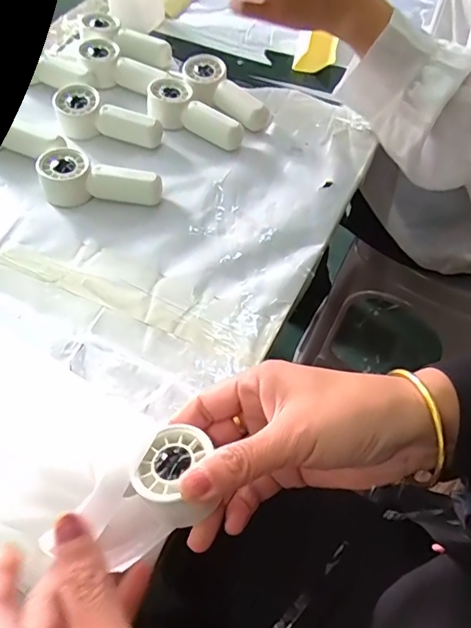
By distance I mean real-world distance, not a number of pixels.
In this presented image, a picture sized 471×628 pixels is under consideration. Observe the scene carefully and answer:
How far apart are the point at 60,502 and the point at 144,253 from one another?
0.753ft

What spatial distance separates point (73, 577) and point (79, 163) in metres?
0.361

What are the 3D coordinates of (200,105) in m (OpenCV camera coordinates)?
(-0.036, -0.213, 0.514)

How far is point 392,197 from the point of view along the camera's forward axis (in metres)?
0.702

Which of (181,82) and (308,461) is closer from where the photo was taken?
(308,461)

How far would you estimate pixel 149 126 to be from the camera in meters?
0.505

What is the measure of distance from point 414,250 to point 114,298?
1.480 feet

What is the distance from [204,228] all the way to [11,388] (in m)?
0.213

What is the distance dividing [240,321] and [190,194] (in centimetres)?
14.9

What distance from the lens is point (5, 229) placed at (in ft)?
1.484

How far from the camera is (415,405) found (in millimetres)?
266

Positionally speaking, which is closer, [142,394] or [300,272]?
[142,394]

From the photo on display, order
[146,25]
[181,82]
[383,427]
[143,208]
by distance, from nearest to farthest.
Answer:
[383,427] → [143,208] → [181,82] → [146,25]

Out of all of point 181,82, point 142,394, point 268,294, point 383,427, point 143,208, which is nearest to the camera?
point 383,427

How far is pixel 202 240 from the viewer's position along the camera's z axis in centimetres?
45.6

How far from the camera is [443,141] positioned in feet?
1.587

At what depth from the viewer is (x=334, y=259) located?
139.5cm

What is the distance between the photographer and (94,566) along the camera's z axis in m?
0.225

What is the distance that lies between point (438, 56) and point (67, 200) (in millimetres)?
360

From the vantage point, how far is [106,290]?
1.388 ft

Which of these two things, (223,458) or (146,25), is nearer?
(223,458)

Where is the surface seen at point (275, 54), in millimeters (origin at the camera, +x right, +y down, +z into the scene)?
(51, -330, 638)

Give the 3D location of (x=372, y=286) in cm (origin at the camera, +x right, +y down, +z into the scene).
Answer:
(23.8, -4.9, 87.8)
